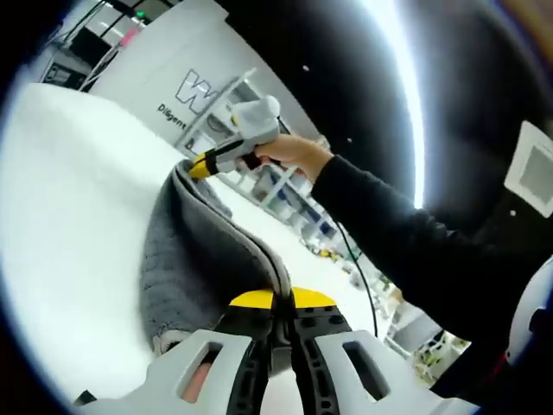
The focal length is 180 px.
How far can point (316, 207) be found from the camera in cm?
369.5

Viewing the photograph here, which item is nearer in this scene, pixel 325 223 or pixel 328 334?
pixel 328 334

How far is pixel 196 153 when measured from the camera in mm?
2219

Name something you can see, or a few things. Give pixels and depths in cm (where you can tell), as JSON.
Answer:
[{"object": "white table", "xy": [60, 217]}, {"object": "dark sleeve", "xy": [406, 252], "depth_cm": 22.6}, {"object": "grey towel", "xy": [186, 259], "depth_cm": 15.0}]

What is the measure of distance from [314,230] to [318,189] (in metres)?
3.85

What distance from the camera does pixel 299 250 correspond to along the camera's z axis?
83.5 cm

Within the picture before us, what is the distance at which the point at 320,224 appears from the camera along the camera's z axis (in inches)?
153.75

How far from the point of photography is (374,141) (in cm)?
275.3

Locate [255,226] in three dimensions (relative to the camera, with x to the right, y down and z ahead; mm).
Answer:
(-81, 67, 617)

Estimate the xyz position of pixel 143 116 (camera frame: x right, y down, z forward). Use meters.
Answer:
(-1.896, -1.275, 1.803)

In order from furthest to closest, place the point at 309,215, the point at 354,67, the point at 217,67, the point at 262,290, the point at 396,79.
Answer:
the point at 309,215
the point at 217,67
the point at 354,67
the point at 396,79
the point at 262,290

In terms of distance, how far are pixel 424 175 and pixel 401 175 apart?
0.60 m

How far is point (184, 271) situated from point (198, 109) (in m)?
2.83

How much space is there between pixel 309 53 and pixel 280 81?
980 millimetres

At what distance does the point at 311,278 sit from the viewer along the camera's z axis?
1.571 ft

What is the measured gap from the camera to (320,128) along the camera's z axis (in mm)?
3561

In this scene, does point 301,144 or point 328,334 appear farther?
point 301,144

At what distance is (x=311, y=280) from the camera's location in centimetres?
46.4
